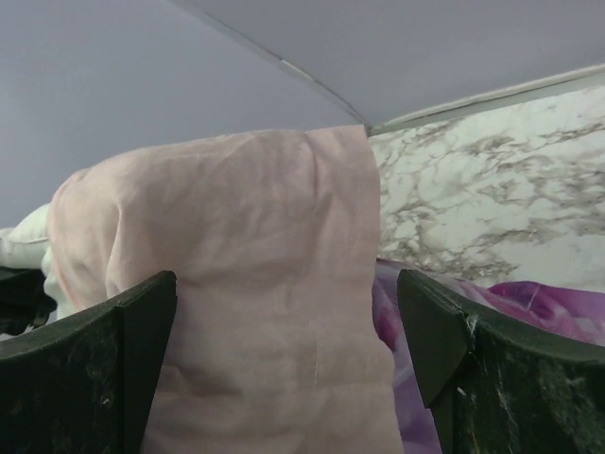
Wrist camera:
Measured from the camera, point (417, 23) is 614 mm away.
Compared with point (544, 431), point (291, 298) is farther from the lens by 98 mm.
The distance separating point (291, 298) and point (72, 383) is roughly 95 mm.
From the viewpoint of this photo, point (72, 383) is 79 mm away.
